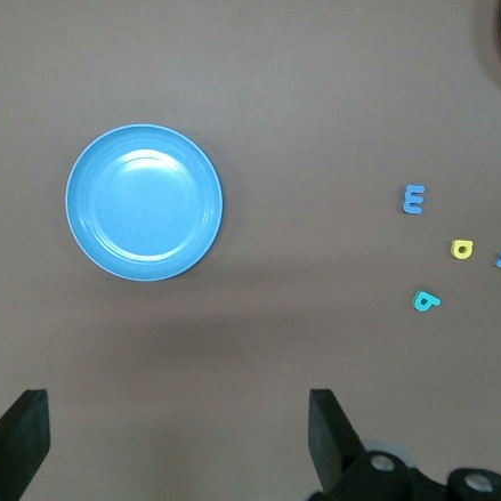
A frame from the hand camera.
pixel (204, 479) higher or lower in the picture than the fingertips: Lower
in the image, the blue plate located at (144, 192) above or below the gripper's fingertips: Above
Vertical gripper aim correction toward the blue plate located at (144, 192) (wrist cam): Up
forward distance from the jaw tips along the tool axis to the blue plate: 0.416 m
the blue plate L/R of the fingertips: Left
